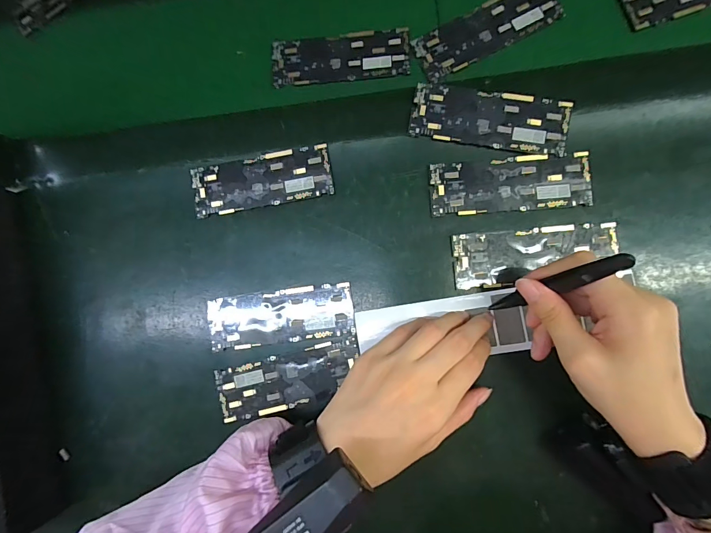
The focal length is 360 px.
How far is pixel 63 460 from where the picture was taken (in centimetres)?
31.6

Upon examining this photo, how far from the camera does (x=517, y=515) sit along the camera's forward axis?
0.904 feet

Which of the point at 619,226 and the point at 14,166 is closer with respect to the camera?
the point at 619,226

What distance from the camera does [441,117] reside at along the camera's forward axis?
29.5 centimetres

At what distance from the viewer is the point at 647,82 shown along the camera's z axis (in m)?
0.281

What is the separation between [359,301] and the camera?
0.984 feet

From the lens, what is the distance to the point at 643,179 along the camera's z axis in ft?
0.930

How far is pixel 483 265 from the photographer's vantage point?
11.38 inches

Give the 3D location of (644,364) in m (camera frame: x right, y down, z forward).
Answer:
(0.155, 0.053, 0.192)

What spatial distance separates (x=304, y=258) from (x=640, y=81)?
30.2 centimetres

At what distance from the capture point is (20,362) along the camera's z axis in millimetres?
306

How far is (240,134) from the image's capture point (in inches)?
12.49

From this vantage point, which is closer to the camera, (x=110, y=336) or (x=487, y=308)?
(x=487, y=308)

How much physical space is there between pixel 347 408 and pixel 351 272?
109mm

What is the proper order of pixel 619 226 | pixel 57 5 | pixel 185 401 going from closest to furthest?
pixel 619 226
pixel 185 401
pixel 57 5

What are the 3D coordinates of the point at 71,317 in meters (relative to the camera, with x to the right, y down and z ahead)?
(-0.260, 0.047, 0.328)

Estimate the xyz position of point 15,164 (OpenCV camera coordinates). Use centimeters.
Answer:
(-31.0, -9.3, 32.6)

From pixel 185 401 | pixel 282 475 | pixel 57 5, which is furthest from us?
pixel 57 5

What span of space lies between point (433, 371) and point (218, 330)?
0.606ft

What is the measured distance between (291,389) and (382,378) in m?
0.096

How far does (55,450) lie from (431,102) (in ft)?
1.447

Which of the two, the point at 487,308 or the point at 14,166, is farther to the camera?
the point at 14,166

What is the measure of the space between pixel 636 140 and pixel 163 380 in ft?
1.446
